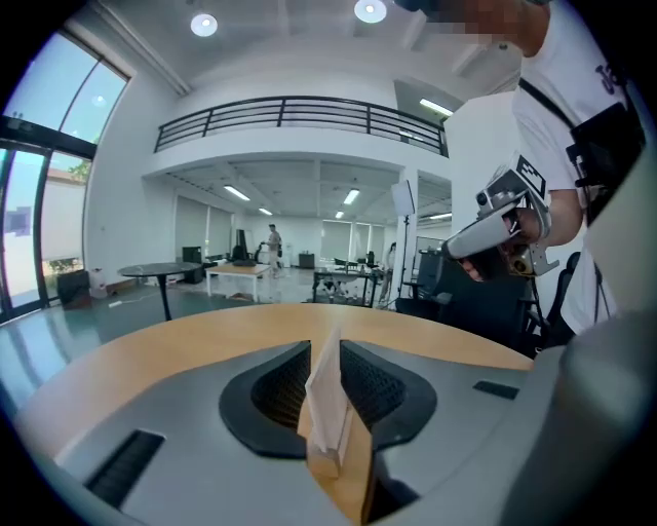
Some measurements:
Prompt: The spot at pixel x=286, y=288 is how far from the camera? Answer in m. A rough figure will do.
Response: approximately 4.09 m

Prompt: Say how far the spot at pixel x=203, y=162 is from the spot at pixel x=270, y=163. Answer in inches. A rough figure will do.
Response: approximately 48 in

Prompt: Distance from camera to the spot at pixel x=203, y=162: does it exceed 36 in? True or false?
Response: true

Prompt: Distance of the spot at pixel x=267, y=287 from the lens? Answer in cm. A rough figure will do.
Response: approximately 397 cm

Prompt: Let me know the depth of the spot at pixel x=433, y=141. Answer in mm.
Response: approximately 2064 mm

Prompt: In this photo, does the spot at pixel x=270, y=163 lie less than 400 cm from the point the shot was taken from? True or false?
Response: true

